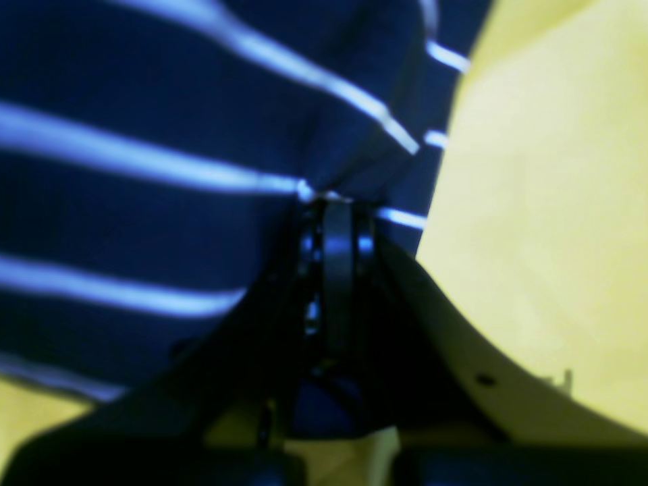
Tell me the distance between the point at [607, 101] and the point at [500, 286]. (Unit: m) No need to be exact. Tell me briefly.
The 3D distance between the point at [607, 101] and the point at [500, 286] comes to 0.07 m.
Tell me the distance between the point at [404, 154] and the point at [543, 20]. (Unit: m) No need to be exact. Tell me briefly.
The 3D distance between the point at [404, 154] and the point at [543, 20] comes to 0.07 m.
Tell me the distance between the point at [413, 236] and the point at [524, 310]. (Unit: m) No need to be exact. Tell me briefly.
The 3D distance between the point at [413, 236] and the point at [524, 310] comes to 0.05 m.
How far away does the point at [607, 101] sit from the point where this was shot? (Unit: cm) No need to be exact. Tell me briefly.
The range from the camera to the point at [607, 101] is 12 cm.
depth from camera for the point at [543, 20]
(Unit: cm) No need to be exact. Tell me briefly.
The estimated depth of the point at [543, 20] from the camera is 12 cm.
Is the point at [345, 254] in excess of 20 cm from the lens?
no
